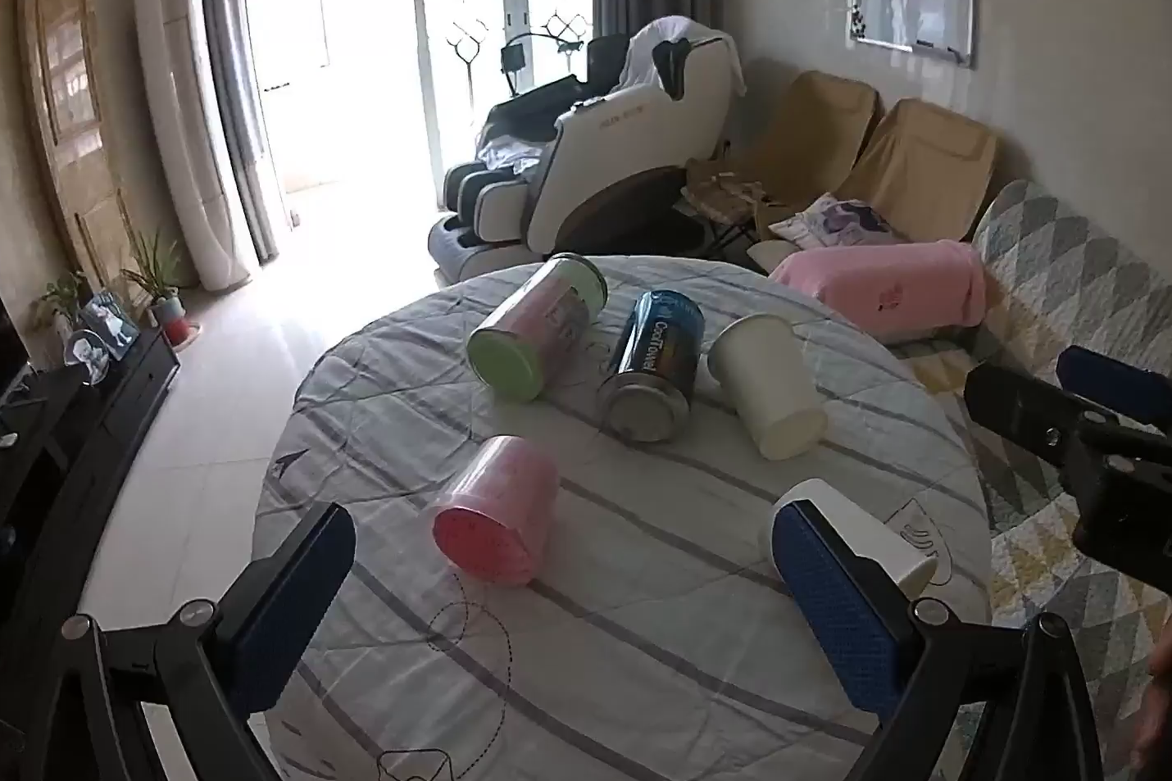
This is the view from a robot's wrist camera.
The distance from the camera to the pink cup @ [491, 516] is 0.231 meters.
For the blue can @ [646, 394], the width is 0.057 meters.
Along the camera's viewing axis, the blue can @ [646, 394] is 0.318 meters out.
